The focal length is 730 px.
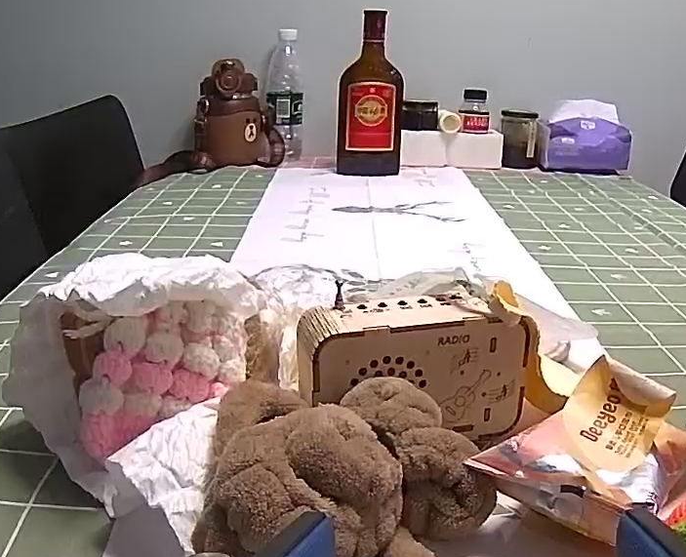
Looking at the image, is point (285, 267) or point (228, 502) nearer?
point (228, 502)

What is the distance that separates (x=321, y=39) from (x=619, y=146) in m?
0.539

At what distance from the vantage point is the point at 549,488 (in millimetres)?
285

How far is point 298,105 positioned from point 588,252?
634mm

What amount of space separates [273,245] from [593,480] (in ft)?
1.667

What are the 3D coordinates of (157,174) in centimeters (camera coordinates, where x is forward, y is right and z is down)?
(109.5, -28.8, -16.2)

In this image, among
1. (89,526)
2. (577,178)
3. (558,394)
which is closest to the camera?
(89,526)

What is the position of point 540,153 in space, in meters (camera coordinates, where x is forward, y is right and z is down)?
(1.204, 0.330, -0.218)

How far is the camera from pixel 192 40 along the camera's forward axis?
1206 mm

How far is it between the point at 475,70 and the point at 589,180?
285mm

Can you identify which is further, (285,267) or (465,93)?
(465,93)

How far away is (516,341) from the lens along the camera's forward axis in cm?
36.8

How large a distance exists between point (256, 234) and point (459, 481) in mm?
526

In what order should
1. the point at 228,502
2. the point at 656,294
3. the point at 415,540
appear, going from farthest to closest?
1. the point at 656,294
2. the point at 415,540
3. the point at 228,502

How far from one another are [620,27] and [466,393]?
1.059 meters

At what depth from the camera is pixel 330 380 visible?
0.349m

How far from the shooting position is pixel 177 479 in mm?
292

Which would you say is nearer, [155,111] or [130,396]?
[130,396]

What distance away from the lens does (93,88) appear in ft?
4.040

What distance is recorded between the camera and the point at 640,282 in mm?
651

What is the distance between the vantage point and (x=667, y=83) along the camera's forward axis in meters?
1.223

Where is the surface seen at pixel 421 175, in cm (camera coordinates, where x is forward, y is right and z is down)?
(112.1, 11.8, -16.1)

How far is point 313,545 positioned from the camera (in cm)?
12.3
